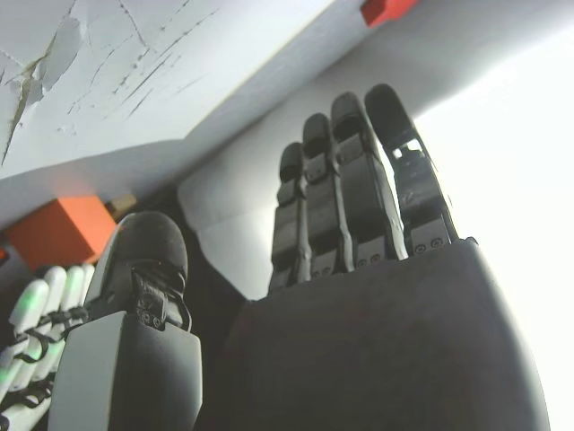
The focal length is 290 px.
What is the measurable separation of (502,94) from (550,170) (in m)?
0.095

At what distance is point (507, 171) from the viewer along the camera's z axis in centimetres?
32.6

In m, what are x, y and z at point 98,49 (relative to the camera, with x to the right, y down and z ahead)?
(-0.079, -0.068, 0.110)

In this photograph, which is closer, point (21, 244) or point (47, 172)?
point (47, 172)

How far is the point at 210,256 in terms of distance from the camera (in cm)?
55.1

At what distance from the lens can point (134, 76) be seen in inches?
5.50

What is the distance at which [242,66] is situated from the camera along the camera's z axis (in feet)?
0.653

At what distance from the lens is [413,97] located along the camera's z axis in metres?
0.328

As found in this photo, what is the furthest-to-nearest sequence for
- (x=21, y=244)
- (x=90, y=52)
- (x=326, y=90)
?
(x=326, y=90) > (x=21, y=244) > (x=90, y=52)

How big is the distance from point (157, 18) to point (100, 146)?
11.8 cm

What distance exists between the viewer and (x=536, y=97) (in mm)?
278

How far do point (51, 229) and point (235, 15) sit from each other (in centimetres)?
24.7

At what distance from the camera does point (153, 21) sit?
11.3cm

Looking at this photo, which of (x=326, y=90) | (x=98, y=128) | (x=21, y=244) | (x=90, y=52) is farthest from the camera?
(x=326, y=90)

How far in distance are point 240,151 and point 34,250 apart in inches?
10.42

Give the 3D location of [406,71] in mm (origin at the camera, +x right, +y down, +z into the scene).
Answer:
(107, -169, 316)

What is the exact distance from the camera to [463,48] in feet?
0.923

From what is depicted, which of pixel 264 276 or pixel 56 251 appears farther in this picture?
pixel 264 276

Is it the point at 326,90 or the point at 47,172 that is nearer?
the point at 47,172

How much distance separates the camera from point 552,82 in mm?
267

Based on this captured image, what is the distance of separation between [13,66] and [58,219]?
20.8cm

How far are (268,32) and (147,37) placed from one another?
79mm

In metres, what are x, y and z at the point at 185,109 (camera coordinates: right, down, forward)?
(-0.088, -0.087, 0.215)
